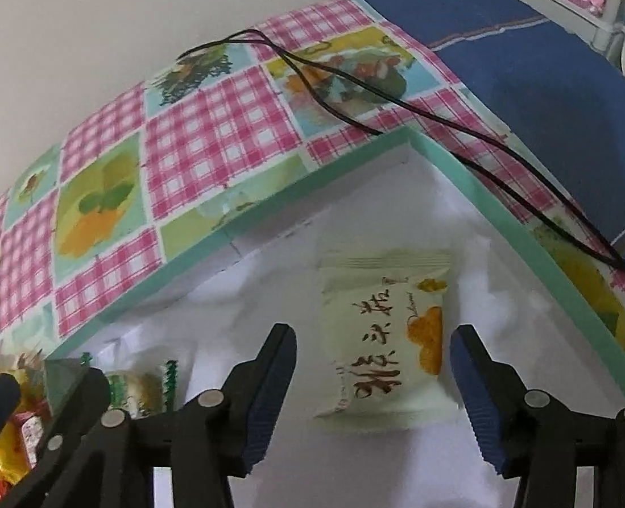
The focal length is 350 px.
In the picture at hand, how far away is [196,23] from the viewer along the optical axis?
0.313 m

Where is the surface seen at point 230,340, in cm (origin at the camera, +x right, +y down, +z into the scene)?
(-4.7, 4.8, 18.8)

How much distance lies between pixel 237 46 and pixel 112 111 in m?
0.156

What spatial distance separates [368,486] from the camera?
5.49 inches

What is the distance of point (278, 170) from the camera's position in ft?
0.758

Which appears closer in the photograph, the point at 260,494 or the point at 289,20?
the point at 260,494

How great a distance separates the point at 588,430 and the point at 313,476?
0.432 ft

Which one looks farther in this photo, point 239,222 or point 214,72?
point 214,72

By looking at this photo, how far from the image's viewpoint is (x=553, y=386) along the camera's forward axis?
0.134 m

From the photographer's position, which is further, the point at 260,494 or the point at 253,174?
the point at 253,174

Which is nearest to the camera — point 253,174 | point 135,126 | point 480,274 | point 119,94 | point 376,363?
point 376,363

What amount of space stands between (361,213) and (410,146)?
0.165ft

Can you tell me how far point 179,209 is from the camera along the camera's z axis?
238mm

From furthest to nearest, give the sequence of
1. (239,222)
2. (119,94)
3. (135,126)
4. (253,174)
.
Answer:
(119,94) → (135,126) → (253,174) → (239,222)

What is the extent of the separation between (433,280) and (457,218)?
0.150 ft

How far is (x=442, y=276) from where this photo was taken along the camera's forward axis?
0.532 feet

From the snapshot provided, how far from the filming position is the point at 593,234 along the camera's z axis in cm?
16.0

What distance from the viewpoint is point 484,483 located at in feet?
0.410

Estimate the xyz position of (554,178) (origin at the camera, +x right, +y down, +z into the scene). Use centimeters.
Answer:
(15.4, -4.8, 18.2)

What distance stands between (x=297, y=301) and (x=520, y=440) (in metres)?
0.141

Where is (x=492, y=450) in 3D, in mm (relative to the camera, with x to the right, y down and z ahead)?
(38, 45, 62)

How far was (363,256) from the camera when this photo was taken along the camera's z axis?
17.8 cm

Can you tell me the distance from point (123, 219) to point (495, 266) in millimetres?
261
